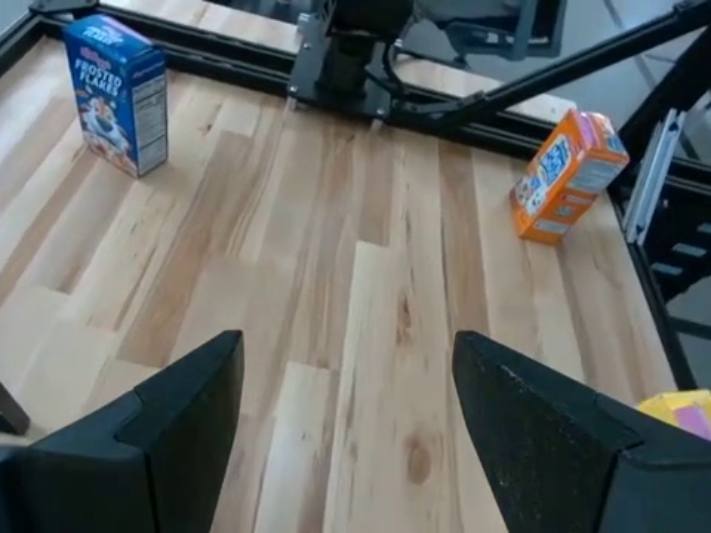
Question: How much should the claw move across and up or down to aim at the blue cereal box at (116, 59) in centimeters? Reply in plain English.
Answer: 16.5 centimetres to the left and 8.3 centimetres up, roughly.

Question: Estimate the left/right move needed to align the gripper with the orange box at (579, 162). Give it in centimeters. Reply in plain English.
Answer: Roughly 23.7 centimetres to the right for the orange box at (579, 162).

Question: How far must the end effector move forward until its tips are level with the blue cereal box at (116, 59) in centimeters? Reply in plain English.
Answer: About 31.3 centimetres, forward only.

